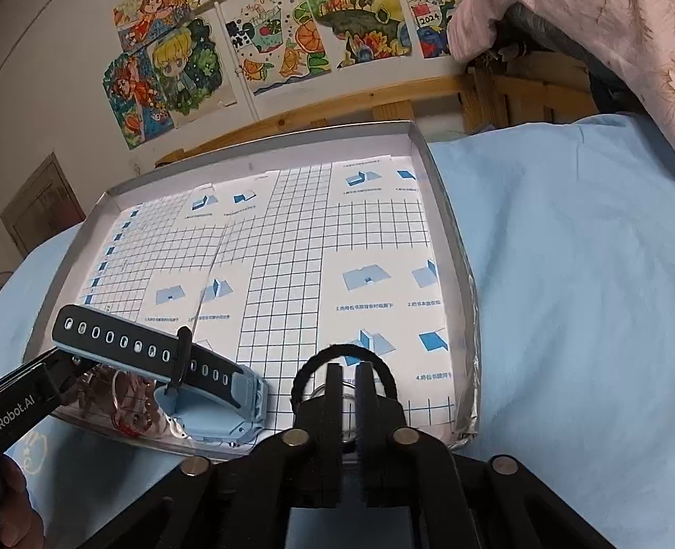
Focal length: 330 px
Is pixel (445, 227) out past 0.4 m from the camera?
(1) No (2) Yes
(1) No
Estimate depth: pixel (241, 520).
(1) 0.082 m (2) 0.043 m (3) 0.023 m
(2) 0.043 m
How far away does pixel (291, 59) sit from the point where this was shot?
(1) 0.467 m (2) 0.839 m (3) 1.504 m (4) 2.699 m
(2) 0.839 m
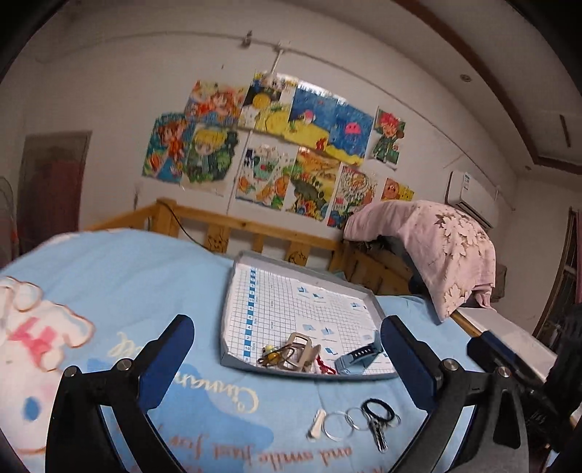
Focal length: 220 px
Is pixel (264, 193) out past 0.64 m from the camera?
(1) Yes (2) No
(1) Yes
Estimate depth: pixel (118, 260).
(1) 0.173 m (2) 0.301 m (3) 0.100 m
(2) 0.301 m
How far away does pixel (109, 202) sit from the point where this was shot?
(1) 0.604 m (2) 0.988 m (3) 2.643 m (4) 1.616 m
(2) 0.988 m
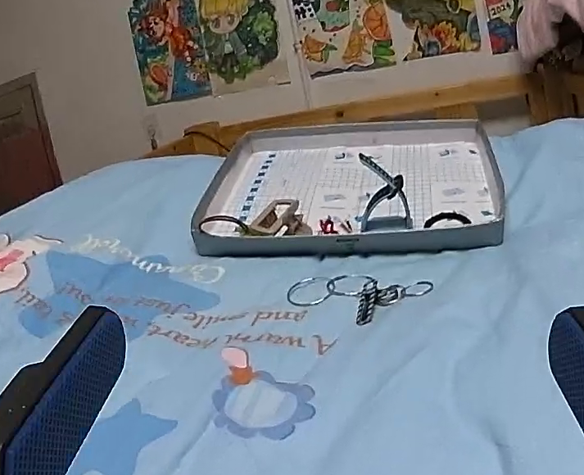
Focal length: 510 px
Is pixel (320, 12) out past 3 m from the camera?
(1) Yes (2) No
(2) No
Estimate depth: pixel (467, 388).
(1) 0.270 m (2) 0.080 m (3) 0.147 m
(1) 0.270 m
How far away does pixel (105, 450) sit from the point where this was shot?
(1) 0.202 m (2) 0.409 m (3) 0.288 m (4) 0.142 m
(3) 0.288 m
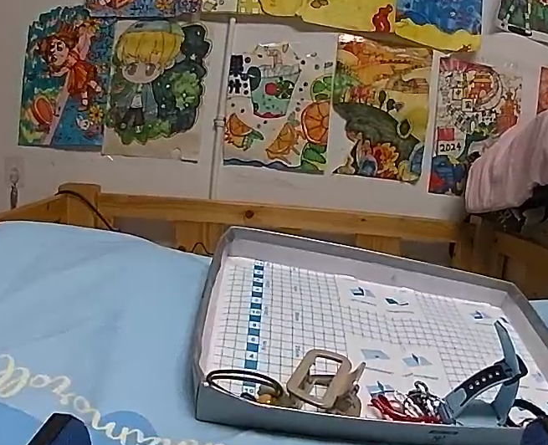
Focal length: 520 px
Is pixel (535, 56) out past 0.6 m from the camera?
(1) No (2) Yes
(2) Yes
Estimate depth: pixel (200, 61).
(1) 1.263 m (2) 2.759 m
(1) 1.263 m
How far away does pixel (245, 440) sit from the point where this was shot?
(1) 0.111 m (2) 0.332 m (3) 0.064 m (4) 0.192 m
(2) 0.332 m
